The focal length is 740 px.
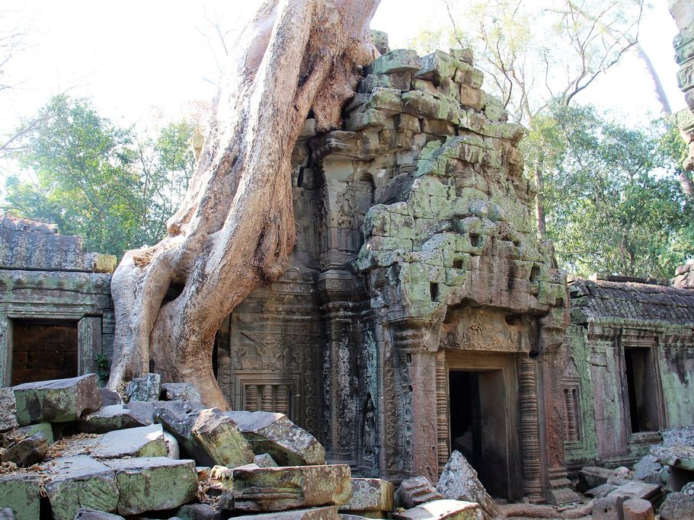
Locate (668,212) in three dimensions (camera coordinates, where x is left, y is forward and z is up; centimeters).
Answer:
(-733, 1681, 108)

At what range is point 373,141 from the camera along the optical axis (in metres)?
8.79

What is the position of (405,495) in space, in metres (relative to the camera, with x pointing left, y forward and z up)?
(-0.43, 5.46, -1.74)

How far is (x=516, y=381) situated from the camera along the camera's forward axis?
8.66m

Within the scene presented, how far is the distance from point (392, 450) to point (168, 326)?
258 cm

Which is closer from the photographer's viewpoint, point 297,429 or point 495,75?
point 297,429

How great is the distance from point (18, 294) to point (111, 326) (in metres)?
0.92

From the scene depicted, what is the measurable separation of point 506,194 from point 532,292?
4.83 ft

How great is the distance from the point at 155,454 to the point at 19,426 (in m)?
0.90

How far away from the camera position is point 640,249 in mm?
17167

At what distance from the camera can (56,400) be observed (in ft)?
15.9

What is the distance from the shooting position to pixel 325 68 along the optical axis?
8.73 meters

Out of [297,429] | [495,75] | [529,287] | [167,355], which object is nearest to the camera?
[297,429]

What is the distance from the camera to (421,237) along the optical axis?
8197mm

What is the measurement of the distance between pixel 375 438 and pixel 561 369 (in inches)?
105

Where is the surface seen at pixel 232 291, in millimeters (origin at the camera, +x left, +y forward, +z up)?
(1142, 7365, -312)

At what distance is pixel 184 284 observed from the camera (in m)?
7.60

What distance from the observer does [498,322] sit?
336 inches

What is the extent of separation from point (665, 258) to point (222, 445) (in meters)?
14.4

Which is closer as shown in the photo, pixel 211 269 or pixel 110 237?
pixel 211 269

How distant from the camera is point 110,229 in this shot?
14313 mm

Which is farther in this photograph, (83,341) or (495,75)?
(495,75)

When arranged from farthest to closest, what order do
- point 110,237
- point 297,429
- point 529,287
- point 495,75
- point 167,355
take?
point 495,75 > point 110,237 > point 529,287 > point 167,355 > point 297,429
